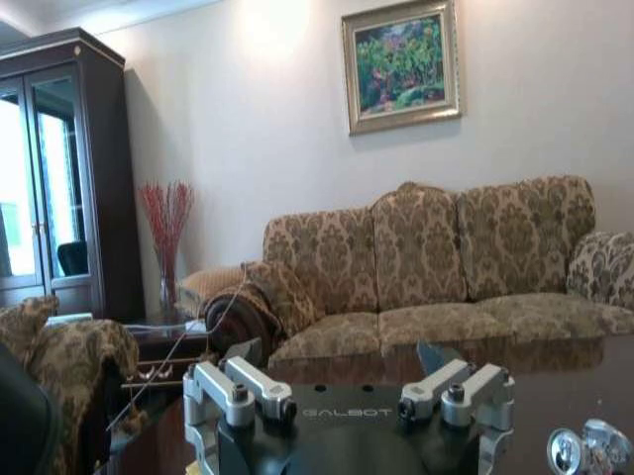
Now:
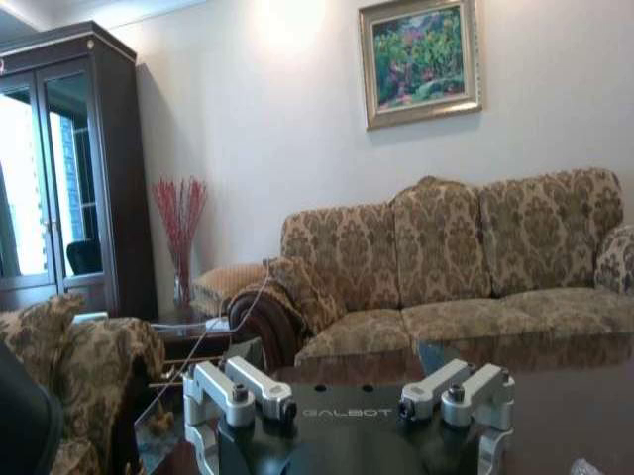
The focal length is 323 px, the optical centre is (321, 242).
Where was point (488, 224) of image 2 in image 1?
[465, 229]
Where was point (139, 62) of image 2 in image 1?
[127, 67]
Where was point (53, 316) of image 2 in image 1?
[26, 318]
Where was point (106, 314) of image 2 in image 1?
[90, 315]
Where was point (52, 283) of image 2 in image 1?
[39, 284]
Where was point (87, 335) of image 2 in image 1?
[59, 337]
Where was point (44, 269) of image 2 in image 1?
[34, 270]
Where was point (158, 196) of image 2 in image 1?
[145, 199]
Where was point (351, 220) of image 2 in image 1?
[331, 224]
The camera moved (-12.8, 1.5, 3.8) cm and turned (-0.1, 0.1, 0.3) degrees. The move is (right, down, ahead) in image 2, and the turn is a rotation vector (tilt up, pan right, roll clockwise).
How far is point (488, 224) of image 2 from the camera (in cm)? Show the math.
Same point in image 1: (465, 229)
Lens distortion: small
Corrected for the turn = (465, 229) rotated by (0.1, -0.1, -0.3) degrees = (464, 228)
Parallax in x = 464 - 488 = -24 px
Pixels from centre = 464 - 321 = 143 px
Depth = (focal length * move right - pixels from centre * move ahead) / parallax = (323 * (-12.8) - 143 * 3.8) / (-24) = (-4134.4 - 543.4) / (-24) = -4677.8 / (-24) = 194.9 cm
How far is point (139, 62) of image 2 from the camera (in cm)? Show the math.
Same point in image 1: (127, 67)
Lens distortion: small, but non-square pixels can throw off triangulation
Depth by eye: about 257.2 cm
